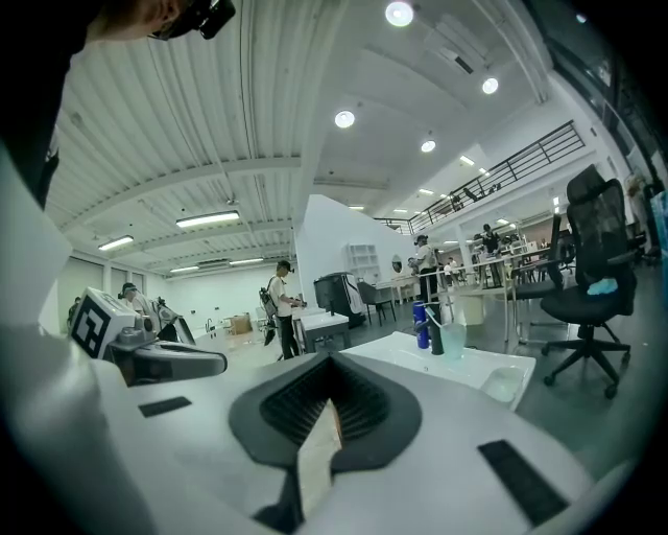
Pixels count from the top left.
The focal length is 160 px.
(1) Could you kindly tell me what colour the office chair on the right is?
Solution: Black
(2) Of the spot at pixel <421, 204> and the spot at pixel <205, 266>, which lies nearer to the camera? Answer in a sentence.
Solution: Between the spot at pixel <205, 266> and the spot at pixel <421, 204>, the nearer to the camera turns out to be the spot at pixel <205, 266>.
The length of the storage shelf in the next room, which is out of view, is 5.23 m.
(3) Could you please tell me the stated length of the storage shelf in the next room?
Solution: 5.23 m
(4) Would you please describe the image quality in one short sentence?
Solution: The image has strong fisheye distortion with dark corners, and it looks slightly soft.
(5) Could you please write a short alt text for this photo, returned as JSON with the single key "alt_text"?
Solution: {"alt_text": "Wide-angle view from a gripper camera in a large white indoor workspace with people, tables and an office chair"}
